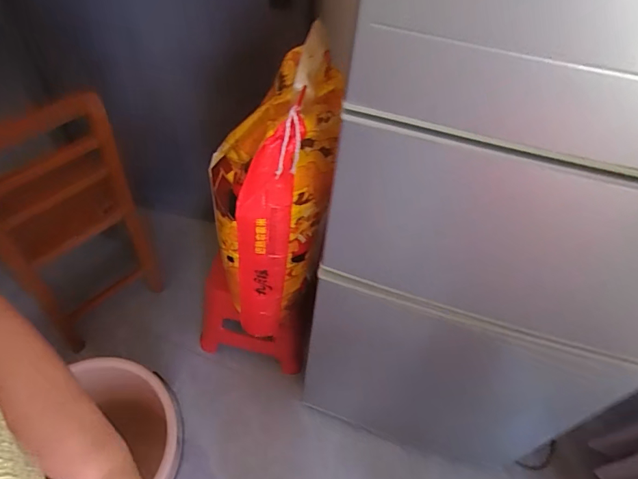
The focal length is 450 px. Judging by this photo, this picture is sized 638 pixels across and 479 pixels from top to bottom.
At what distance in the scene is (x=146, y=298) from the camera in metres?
1.39

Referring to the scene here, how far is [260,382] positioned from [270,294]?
46.8 cm

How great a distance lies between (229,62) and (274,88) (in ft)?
1.92

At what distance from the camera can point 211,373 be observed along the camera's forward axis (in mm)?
1312

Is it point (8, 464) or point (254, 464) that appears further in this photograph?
point (254, 464)

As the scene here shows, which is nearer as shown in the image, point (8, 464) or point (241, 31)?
point (8, 464)

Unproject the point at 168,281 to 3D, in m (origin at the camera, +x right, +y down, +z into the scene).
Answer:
(-0.490, 0.137, 1.421)

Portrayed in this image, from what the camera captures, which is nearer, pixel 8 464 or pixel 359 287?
pixel 8 464

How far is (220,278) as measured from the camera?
3.409 feet

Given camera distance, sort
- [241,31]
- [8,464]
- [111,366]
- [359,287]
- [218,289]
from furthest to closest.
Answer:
[241,31], [218,289], [111,366], [359,287], [8,464]

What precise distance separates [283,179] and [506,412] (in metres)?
0.78

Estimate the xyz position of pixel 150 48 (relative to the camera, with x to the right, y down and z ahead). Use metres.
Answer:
(-0.506, -0.570, 1.292)

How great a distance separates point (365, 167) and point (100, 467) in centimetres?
47.1

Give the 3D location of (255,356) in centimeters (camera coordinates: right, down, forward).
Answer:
(-18.7, 34.1, 129.8)

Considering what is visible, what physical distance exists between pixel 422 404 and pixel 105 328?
37.25 inches

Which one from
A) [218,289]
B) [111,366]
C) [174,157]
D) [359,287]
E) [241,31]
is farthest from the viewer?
[174,157]

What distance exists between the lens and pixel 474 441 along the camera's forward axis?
111.4 cm

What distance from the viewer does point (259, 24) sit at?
3.789 ft

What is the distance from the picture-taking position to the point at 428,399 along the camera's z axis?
1129 millimetres

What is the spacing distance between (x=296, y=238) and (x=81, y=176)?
490 millimetres

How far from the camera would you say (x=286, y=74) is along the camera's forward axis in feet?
2.53

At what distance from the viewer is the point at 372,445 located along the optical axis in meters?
1.17

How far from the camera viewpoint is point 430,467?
112.8cm
